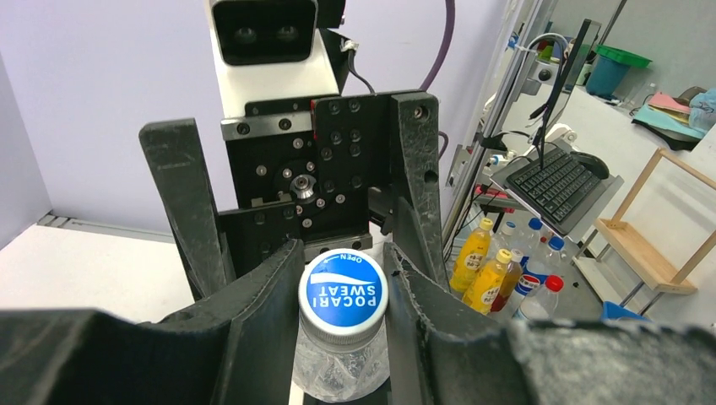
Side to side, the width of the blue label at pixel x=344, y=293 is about 2.4 centimeters.
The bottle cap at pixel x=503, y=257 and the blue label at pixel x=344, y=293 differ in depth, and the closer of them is the blue label.
